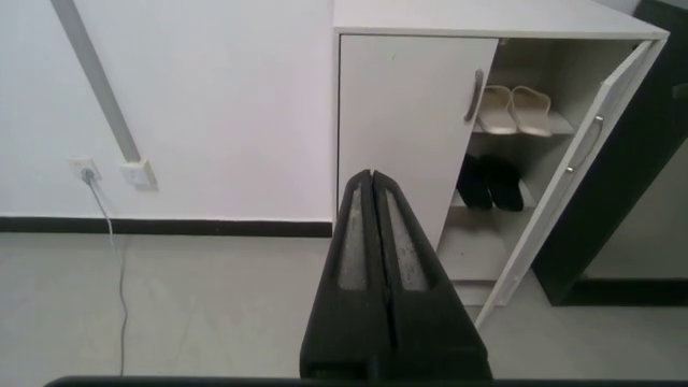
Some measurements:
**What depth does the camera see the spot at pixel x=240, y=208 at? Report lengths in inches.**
About 43.2in from the camera.

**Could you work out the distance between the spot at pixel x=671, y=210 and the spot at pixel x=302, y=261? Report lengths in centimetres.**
Looks like 92.4cm.

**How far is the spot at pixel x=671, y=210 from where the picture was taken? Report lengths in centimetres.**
About 76.6cm.

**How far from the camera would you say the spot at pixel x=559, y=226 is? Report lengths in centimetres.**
About 94.7cm.

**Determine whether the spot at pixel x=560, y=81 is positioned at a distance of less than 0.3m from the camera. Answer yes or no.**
no

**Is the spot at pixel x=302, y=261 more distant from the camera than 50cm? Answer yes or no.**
yes

